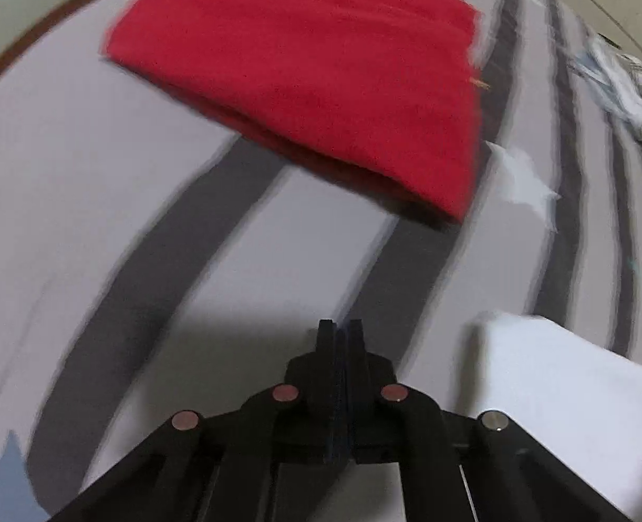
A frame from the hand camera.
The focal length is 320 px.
Find the distance between the spot at (x=107, y=453) and the camera. [meters]
0.125
how far is the spot at (x=107, y=453) from the red cloth located at (x=319, y=72) in real life
[meters]
0.253
The red cloth located at (x=319, y=72) or the spot at (x=595, y=307), which one's closer?
red cloth located at (x=319, y=72)
